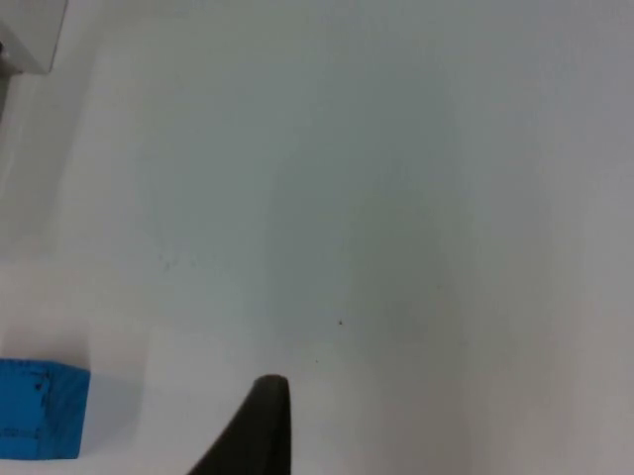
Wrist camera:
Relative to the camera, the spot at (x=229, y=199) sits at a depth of 391 millimeters.
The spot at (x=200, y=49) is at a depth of 427 millimeters.
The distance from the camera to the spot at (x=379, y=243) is 377 millimeters.
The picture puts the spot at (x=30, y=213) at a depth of 393 millimeters.
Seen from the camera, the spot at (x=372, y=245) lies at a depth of 377 millimeters.
